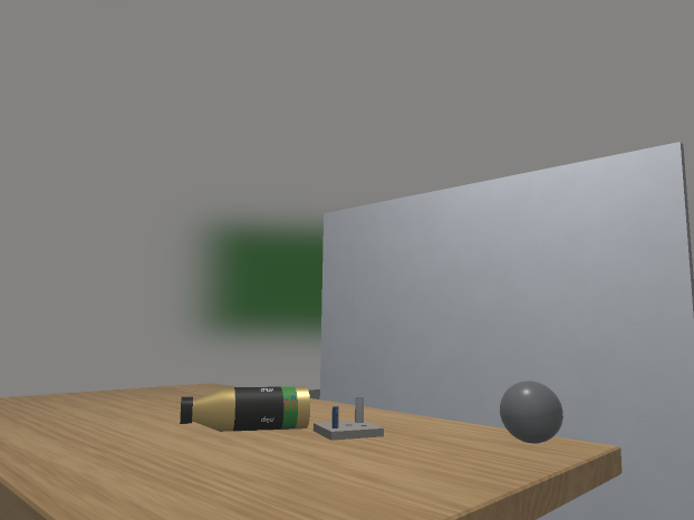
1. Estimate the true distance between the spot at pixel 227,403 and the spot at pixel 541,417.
~14 inches
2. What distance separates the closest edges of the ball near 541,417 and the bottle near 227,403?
~9 inches
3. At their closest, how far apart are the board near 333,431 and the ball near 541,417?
~5 inches
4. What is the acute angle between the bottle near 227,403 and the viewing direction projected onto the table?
~73 deg
